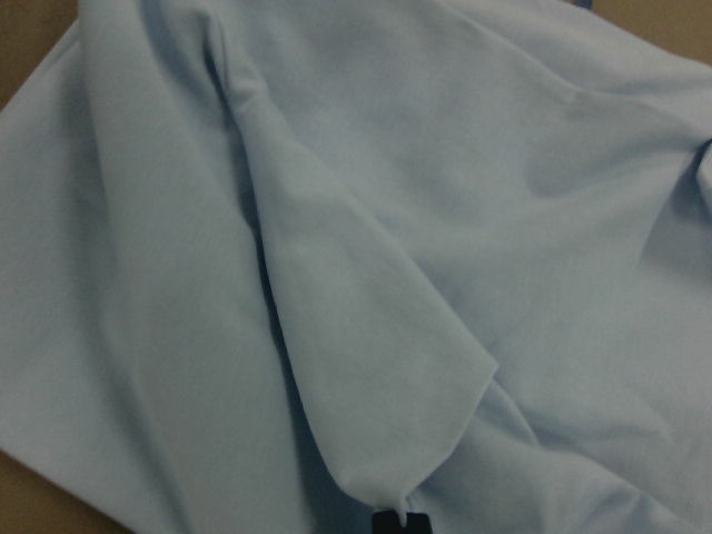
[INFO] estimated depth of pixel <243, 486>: 17 centimeters
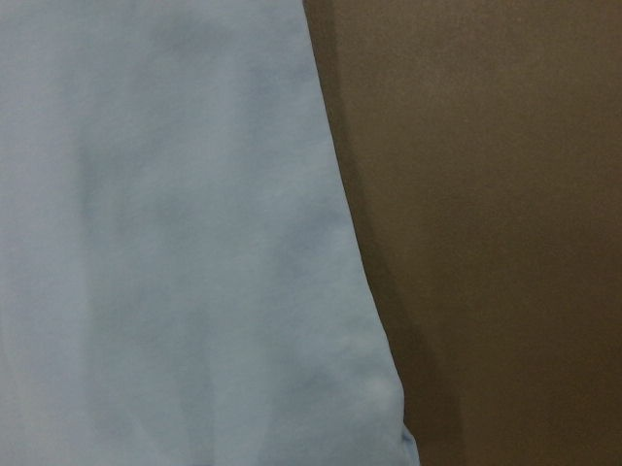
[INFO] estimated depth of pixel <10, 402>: 18 centimeters
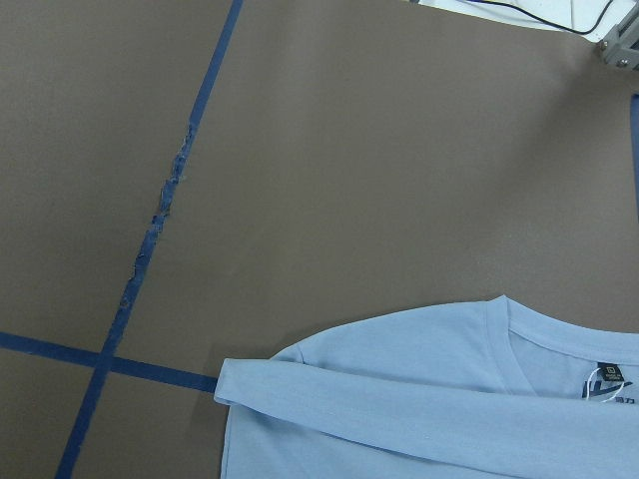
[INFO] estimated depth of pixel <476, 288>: 36 centimeters
